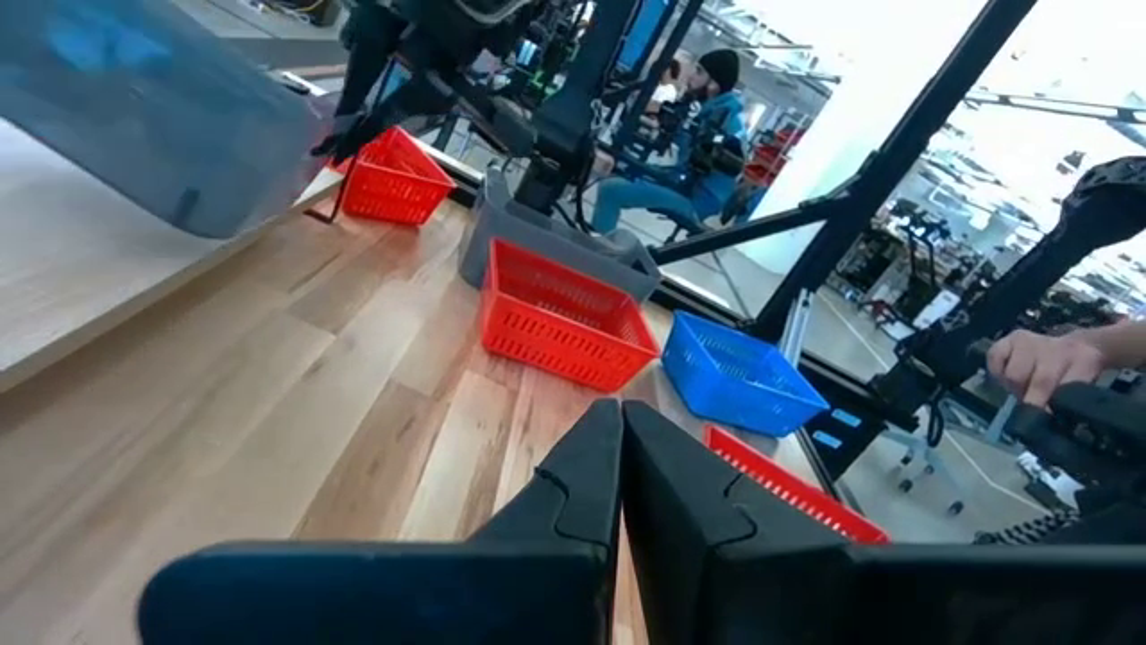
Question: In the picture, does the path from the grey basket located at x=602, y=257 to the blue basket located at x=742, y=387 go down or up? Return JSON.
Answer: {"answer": "down"}

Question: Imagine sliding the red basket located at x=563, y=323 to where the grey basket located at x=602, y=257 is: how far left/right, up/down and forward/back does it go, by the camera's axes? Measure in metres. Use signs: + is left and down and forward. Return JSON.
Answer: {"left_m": -0.035, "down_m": -0.064, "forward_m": 0.104}

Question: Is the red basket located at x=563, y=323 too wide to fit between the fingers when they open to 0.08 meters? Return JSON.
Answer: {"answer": true}

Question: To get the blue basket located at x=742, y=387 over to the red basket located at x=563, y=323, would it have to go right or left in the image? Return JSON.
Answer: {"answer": "left"}

